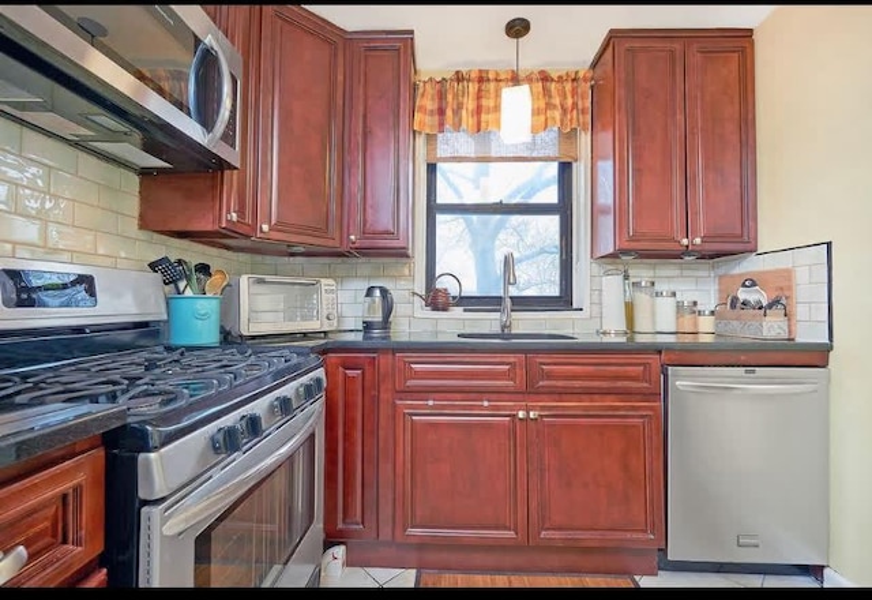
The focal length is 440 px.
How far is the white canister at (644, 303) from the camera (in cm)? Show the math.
Endpoints: (643, 279), (643, 333)
Physical size: about 26.6 cm
Size in the image = 333 - 279 = 54 px
Depth = focal length * physical size / size in the image = 440 * 26.6 / 54 = 216.7 cm
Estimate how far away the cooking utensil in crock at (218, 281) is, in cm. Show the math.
Endpoints: (223, 270), (208, 295)
Physical size: about 11.4 cm
Size in the image = sqrt((223 - 208)^2 + (295 - 270)^2) = 29 px
Depth = focal length * physical size / size in the image = 440 * 11.4 / 29 = 173.0 cm
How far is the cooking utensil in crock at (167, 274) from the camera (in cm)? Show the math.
Endpoints: (152, 260), (183, 293)
Physical size: about 16.2 cm
Size in the image = sqrt((183 - 152)^2 + (293 - 260)^2) = 45 px
Depth = focal length * physical size / size in the image = 440 * 16.2 / 45 = 158.4 cm
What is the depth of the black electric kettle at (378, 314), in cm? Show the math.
Endpoints: (380, 285), (376, 336)
Physical size: about 23.9 cm
Size in the image = sqrt((380 - 376)^2 + (336 - 285)^2) = 51 px
Depth = focal length * physical size / size in the image = 440 * 23.9 / 51 = 206.2 cm
